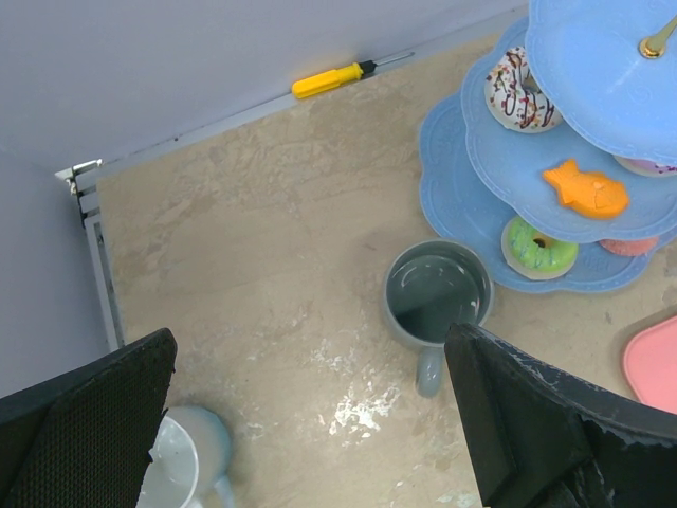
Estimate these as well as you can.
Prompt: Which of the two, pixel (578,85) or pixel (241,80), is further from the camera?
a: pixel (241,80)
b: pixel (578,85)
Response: a

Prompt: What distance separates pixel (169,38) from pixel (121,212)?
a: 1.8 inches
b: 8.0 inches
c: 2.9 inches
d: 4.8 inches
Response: b

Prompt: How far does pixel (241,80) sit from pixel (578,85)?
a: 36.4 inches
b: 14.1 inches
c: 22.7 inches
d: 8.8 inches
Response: b

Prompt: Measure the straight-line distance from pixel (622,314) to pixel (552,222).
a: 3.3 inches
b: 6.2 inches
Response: b

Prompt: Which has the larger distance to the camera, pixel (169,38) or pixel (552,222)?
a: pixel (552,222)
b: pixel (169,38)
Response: b

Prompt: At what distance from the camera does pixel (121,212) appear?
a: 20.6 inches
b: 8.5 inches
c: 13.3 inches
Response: a

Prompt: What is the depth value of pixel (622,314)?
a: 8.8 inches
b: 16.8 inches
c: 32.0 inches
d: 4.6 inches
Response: b

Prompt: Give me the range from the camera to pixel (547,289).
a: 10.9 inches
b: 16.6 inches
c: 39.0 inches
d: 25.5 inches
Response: b

